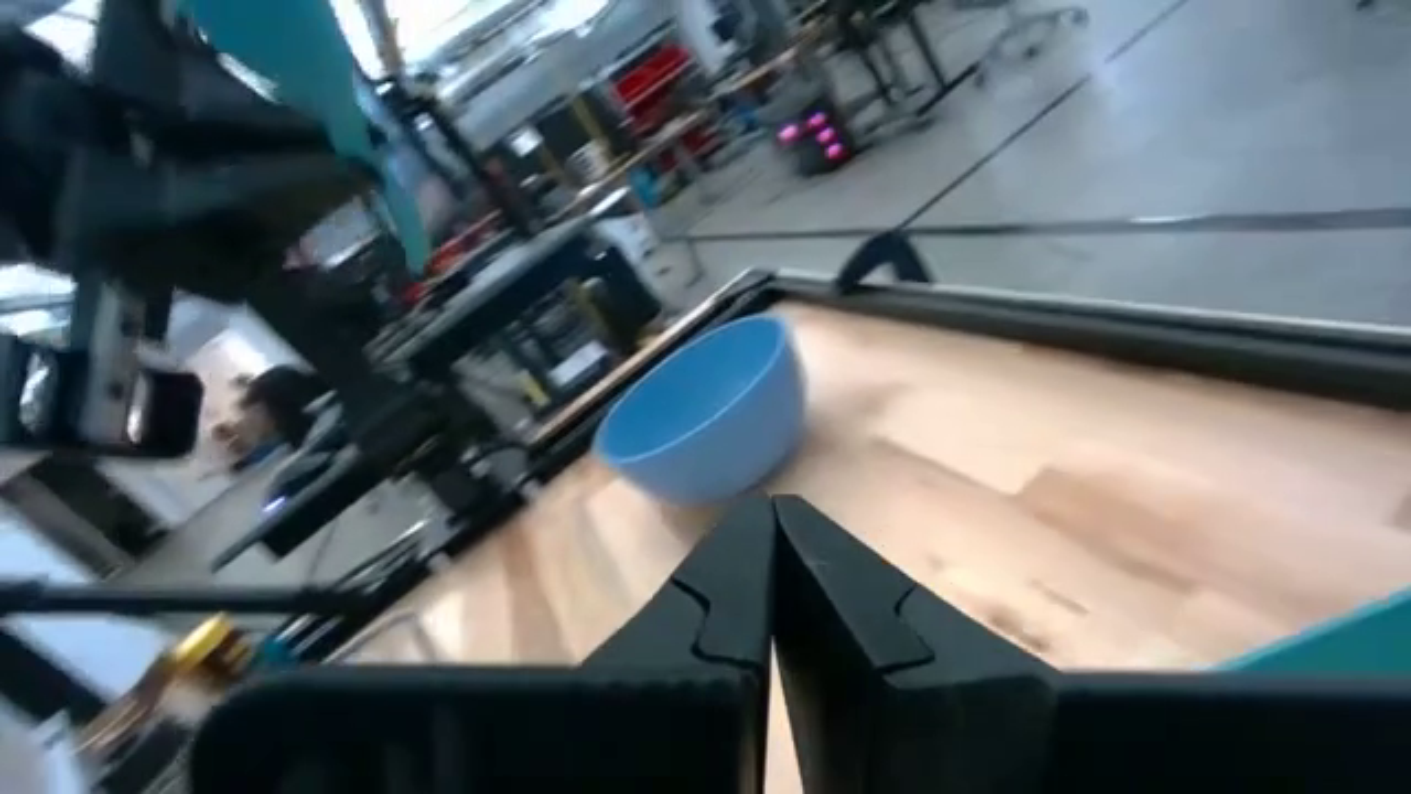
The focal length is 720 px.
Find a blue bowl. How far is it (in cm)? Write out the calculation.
Location: (741, 404)
Opposite edges: (637, 485), (792, 351)
Span in the image = √((792 − 637)² + (485 − 351)²) = 205 px
Physical span ≈ 12.3 cm
Depth = focal length × physical span ÷ span in the image = 720 × 12.3 ÷ 205 = 43.2 cm
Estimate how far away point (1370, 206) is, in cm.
170.0
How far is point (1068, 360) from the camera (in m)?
0.380
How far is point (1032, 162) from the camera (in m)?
3.114
